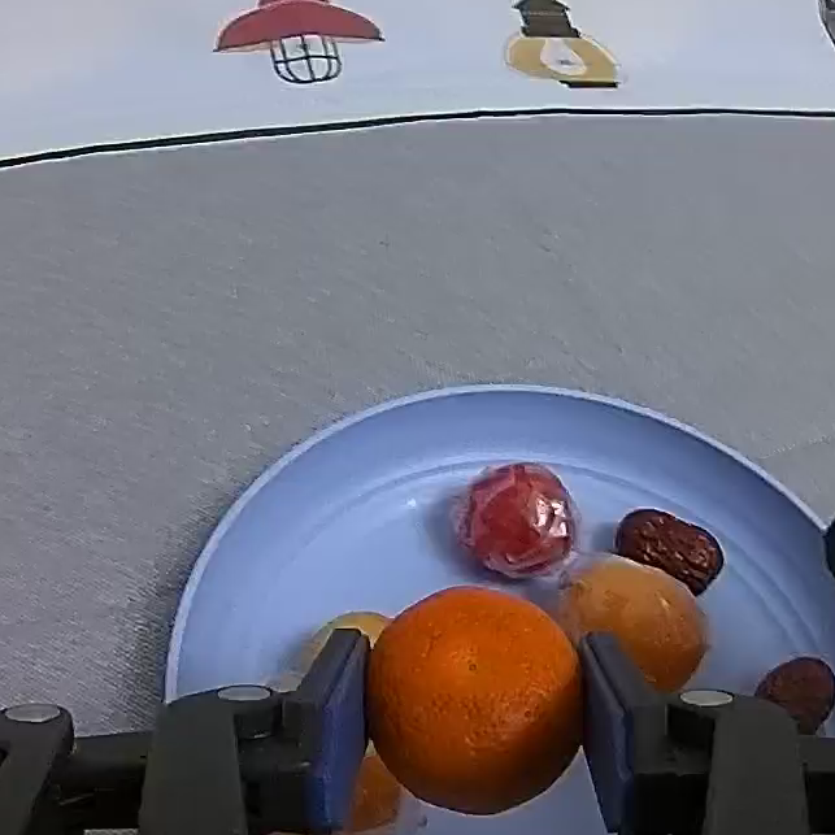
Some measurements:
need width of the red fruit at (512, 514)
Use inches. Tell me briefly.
About 1.3in across.
